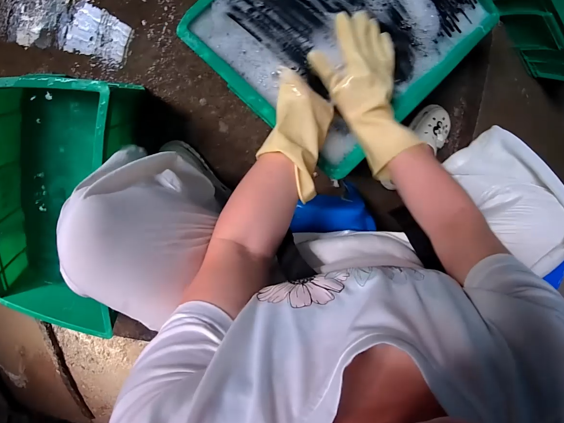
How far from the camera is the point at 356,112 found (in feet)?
1.329

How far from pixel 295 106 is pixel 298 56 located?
0.294 ft

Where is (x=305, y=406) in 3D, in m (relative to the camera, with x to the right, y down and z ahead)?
(0.013, 0.124, 0.160)

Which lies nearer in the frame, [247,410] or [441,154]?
[247,410]

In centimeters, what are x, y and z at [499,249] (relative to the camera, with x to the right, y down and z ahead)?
(25.3, 4.5, 27.8)

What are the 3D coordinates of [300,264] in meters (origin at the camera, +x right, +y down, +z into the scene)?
(0.021, 0.059, 0.328)

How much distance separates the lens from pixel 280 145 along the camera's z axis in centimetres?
35.5

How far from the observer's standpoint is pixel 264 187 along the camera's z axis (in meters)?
0.339

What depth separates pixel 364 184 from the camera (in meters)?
0.692

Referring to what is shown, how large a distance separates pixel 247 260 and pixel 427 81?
0.429 meters

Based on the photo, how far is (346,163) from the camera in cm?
47.3

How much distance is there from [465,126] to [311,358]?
29.40 inches

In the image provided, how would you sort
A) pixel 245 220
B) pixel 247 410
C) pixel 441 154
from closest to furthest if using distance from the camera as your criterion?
pixel 247 410, pixel 245 220, pixel 441 154

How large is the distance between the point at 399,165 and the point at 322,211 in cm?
19.1

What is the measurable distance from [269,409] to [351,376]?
0.073 metres

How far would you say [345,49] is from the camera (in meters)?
0.393

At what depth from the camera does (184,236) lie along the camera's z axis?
0.304 metres

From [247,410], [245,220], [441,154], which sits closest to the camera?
[247,410]

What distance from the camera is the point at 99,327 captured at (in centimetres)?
51.6

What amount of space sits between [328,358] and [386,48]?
1.504 ft

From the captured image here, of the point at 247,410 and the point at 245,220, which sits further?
the point at 245,220

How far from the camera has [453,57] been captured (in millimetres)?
428
